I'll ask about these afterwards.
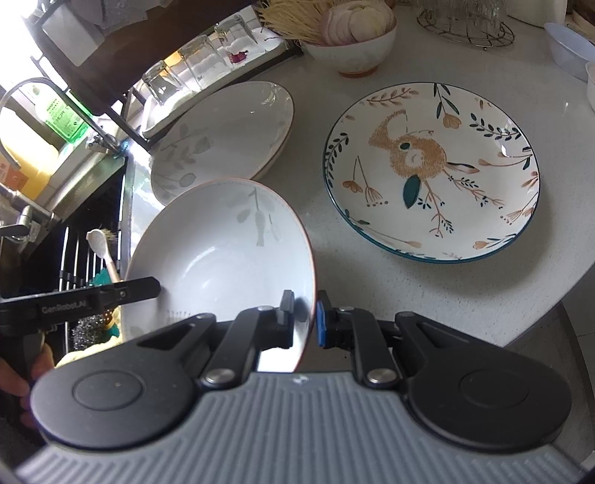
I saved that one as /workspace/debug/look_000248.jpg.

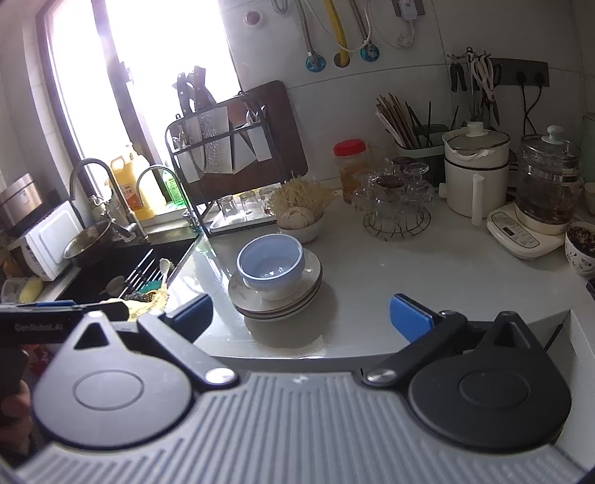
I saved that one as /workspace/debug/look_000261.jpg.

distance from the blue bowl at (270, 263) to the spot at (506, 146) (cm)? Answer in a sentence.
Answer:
A straight line from the blue bowl at (270, 263) to the spot at (506, 146) would be 56.7 centimeters long.
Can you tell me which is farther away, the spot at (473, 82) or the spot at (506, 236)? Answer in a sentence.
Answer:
As for the spot at (473, 82) and the spot at (506, 236), the farther away is the spot at (473, 82).
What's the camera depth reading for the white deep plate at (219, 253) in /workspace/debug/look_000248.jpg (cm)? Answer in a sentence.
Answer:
Looking through the camera, the white deep plate at (219, 253) in /workspace/debug/look_000248.jpg is about 20.2 centimeters away.
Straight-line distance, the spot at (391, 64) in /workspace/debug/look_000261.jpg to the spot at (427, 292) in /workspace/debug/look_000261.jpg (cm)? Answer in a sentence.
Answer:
As the crow flies, the spot at (391, 64) in /workspace/debug/look_000261.jpg to the spot at (427, 292) in /workspace/debug/look_000261.jpg is 61.0 centimeters.
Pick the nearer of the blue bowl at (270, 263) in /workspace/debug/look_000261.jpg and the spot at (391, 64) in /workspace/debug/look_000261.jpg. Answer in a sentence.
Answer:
Looking at the blue bowl at (270, 263) in /workspace/debug/look_000261.jpg and the spot at (391, 64) in /workspace/debug/look_000261.jpg, the camera sits closer to the blue bowl at (270, 263) in /workspace/debug/look_000261.jpg.
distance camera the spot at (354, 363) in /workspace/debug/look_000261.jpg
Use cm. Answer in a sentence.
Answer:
The distance from the camera to the spot at (354, 363) in /workspace/debug/look_000261.jpg is 38.0 centimeters.
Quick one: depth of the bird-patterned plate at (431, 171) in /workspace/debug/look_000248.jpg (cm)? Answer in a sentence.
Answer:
The image puts the bird-patterned plate at (431, 171) in /workspace/debug/look_000248.jpg at a depth of 21.0 centimeters.
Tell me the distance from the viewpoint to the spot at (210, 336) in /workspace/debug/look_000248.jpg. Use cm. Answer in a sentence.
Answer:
Along the camera's viewing axis, the spot at (210, 336) in /workspace/debug/look_000248.jpg is 7.8 centimeters out.
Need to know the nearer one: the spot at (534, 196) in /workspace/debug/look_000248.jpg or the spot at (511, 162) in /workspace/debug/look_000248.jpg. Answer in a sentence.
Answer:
In the depth comparison of the spot at (534, 196) in /workspace/debug/look_000248.jpg and the spot at (511, 162) in /workspace/debug/look_000248.jpg, the closer one is the spot at (534, 196) in /workspace/debug/look_000248.jpg.
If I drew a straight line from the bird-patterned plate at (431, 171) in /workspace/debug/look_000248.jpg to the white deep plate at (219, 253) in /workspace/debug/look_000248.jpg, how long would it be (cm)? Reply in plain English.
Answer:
Straight-line distance, the bird-patterned plate at (431, 171) in /workspace/debug/look_000248.jpg to the white deep plate at (219, 253) in /workspace/debug/look_000248.jpg: 18.3 centimeters.
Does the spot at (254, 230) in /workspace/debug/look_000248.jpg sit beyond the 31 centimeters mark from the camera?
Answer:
nope
